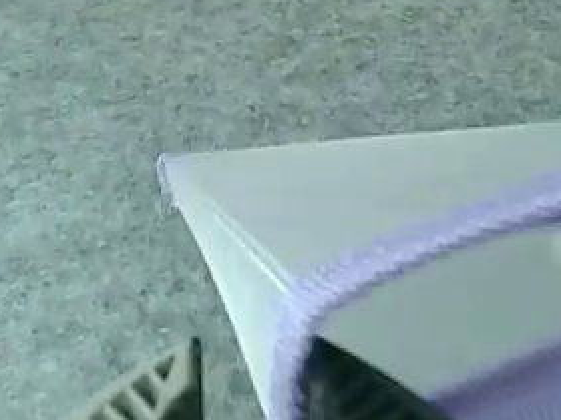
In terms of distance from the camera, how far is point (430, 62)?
37.8 centimetres

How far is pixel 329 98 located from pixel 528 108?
3.13 inches

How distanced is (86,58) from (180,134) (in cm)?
6.4

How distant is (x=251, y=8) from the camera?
406 millimetres

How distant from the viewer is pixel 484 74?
1.224 feet

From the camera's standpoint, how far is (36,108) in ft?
1.218

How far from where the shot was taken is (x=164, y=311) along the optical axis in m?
0.307

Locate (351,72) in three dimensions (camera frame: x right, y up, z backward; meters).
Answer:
(0.030, 0.058, -0.377)

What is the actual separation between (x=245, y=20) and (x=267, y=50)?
0.023 meters

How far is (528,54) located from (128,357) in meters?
0.208

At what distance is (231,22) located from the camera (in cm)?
40.0

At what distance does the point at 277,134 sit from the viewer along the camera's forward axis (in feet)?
1.171

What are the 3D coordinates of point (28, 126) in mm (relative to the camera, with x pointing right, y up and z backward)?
(-102, 34, -365)

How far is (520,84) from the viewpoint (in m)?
0.368

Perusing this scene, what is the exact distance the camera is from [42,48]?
0.394 meters

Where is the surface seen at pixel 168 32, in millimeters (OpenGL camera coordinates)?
(-50, 78, -397)

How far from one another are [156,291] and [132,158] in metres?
0.064
